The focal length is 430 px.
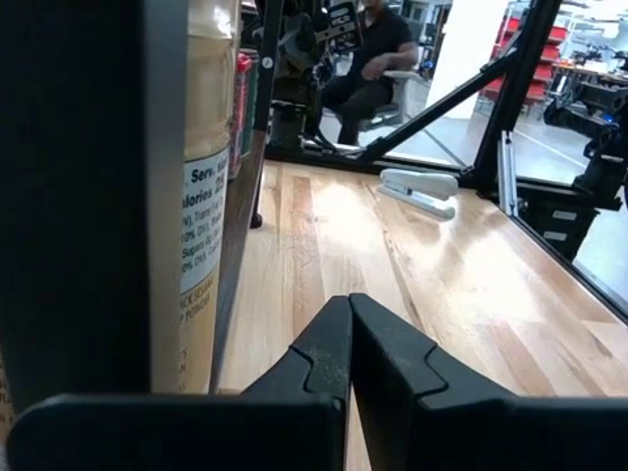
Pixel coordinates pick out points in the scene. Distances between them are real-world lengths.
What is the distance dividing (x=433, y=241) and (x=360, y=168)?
265 millimetres

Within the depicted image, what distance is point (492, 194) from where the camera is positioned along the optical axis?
75.3 centimetres

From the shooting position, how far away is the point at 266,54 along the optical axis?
483 millimetres

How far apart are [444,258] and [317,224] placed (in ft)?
0.518

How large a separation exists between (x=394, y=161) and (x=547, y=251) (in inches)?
12.72

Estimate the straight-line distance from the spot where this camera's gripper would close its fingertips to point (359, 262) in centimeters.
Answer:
35.2

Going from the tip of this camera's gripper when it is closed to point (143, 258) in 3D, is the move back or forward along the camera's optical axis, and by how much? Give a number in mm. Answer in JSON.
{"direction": "back", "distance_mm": 50}

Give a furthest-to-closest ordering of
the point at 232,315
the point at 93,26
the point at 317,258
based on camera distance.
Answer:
the point at 317,258, the point at 232,315, the point at 93,26

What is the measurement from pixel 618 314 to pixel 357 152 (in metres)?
0.469

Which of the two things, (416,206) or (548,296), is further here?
(416,206)

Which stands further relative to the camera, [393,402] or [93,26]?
[393,402]

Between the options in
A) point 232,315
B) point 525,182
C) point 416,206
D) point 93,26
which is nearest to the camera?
point 93,26

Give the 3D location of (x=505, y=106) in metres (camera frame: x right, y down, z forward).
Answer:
(0.326, -0.219, 0.720)

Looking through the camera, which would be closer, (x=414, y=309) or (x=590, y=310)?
(x=414, y=309)

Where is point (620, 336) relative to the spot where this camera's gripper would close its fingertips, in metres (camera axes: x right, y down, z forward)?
(0.293, 0.080, 0.305)

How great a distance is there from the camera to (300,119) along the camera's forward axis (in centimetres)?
70.7

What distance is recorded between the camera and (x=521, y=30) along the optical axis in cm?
68.0

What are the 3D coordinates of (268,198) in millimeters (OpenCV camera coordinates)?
(-61, -50, 573)

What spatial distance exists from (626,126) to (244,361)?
30.06 inches

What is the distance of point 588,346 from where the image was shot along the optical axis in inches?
15.39

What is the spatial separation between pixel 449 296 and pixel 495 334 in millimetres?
60

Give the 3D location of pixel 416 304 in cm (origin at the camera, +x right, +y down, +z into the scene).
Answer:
(9.9, 6.6, 40.7)

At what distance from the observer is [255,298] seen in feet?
1.208

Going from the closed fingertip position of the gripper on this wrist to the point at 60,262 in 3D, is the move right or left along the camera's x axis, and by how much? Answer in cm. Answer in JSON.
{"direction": "left", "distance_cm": 4.4}

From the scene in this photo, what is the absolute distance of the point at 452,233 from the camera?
22.64 inches

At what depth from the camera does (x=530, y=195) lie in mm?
797

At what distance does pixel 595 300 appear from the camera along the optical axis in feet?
1.559
